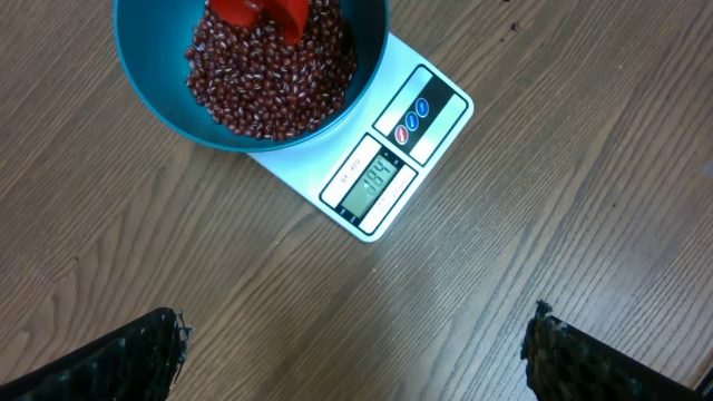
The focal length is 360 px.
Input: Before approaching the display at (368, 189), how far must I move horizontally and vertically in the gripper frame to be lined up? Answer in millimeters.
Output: right: 8 millimeters, then down: 51 millimeters
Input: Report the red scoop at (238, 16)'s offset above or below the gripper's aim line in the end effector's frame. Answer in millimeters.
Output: up: 78 millimeters
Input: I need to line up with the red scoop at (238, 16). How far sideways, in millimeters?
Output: left: 86 millimeters
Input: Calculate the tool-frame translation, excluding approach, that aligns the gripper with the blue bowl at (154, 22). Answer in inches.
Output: left: 5.5 inches, then up: 2.9 inches
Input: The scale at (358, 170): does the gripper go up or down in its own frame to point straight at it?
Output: down
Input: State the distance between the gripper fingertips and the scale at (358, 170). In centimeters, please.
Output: roughly 21.2 centimeters
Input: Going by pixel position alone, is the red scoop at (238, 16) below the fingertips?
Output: no
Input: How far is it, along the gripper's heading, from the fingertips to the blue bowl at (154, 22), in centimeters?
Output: roughly 20.3 centimeters
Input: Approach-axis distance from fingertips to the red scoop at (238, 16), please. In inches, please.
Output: roughly 8.7 inches
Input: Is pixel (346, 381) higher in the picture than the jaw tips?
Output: no
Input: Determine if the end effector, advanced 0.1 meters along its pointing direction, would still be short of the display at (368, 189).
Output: yes
